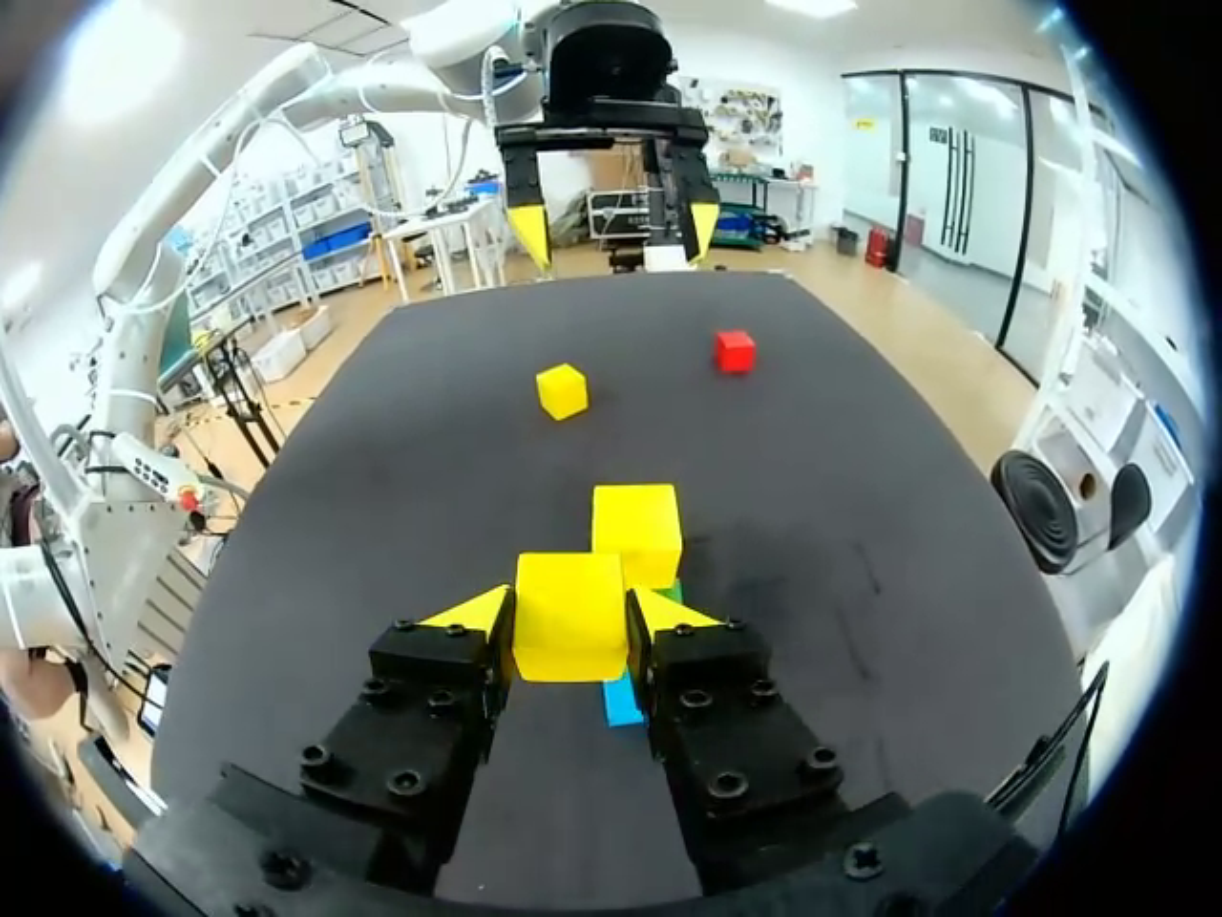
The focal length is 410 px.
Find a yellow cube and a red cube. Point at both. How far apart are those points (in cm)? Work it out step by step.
Yellow cube: at (634, 514), depth ≈ 13.9 cm
Red cube: at (736, 348), depth ≈ 34.9 cm
Offset in the image plane ≈ 16.7 cm
Depth offset = 34.9 − 13.9 = 21.0 cm
Distance = √(offset in the image plane² + depth offset²) = √(16.7² + 21.0²) = 26.8 cm
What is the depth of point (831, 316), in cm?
45.6
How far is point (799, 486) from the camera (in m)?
0.251
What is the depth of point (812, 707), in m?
0.141
